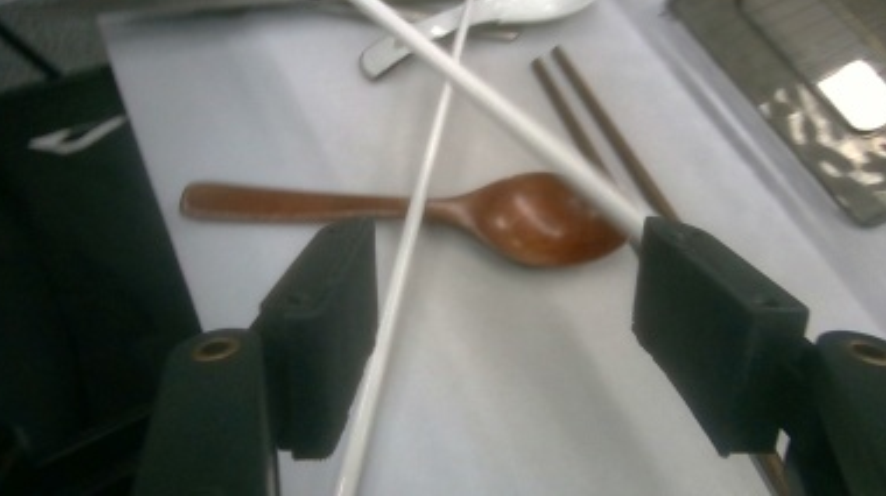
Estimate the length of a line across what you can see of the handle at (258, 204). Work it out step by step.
True span ≈ 8.6 cm
Endpoints: (183, 198), (397, 216)
Apparent span = √((397 - 183)² + (216 - 198)²) = 215 px
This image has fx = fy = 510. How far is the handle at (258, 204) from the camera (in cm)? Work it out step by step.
Distance from the camera = focal length × true span / apparent span = 510 × 8.6 / 215 = 20.4 cm
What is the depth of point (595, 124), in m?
0.239
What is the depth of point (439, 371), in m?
0.192
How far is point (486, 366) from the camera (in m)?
0.194
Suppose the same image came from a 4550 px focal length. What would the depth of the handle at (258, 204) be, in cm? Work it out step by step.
Distance from the camera = focal length × true span / apparent span = 4550 × 8.6 / 215 = 182.0 cm
